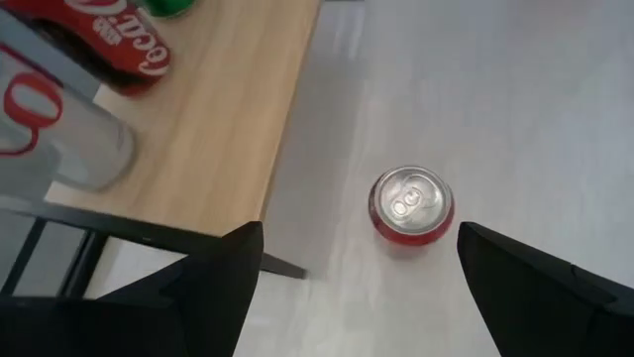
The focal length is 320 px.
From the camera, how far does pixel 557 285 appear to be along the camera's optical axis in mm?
63

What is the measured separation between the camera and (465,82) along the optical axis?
1.266 feet

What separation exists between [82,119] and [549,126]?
0.432 metres

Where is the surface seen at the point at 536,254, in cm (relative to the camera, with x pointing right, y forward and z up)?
(5.3, 7.8, -1.8)

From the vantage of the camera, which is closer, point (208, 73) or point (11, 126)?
point (11, 126)

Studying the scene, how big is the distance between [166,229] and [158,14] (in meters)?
0.217

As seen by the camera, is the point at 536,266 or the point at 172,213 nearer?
the point at 536,266

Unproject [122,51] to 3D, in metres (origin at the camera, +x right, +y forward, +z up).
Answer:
(-0.149, 0.239, 0.098)

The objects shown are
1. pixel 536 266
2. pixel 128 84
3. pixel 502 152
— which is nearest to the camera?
pixel 536 266

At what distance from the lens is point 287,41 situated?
0.271 m

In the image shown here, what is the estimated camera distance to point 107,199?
0.253m

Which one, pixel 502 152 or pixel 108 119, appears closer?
pixel 108 119

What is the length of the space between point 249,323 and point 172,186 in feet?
0.595

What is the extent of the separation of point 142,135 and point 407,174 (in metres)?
0.219

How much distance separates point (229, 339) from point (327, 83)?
384 millimetres

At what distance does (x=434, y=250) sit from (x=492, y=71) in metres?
0.229

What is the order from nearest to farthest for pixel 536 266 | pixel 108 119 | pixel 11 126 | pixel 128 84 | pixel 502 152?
pixel 536 266 → pixel 11 126 → pixel 108 119 → pixel 128 84 → pixel 502 152

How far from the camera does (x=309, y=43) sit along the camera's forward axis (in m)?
0.274

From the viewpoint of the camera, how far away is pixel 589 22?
1.247ft

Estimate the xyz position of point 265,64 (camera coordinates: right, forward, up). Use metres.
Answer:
(-0.045, 0.267, 0.097)

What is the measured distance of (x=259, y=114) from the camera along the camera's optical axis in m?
0.252

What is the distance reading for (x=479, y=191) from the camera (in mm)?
341

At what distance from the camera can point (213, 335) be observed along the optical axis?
2.91 inches
